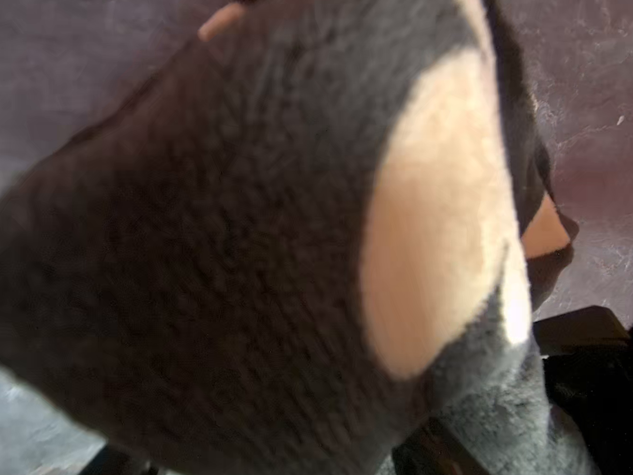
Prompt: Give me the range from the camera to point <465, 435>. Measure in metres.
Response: about 0.102 m

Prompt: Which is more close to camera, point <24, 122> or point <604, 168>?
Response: point <24, 122>

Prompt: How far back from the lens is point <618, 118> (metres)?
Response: about 0.260 m

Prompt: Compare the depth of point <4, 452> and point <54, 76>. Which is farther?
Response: point <4, 452>

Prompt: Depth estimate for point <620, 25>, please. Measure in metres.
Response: about 0.227 m

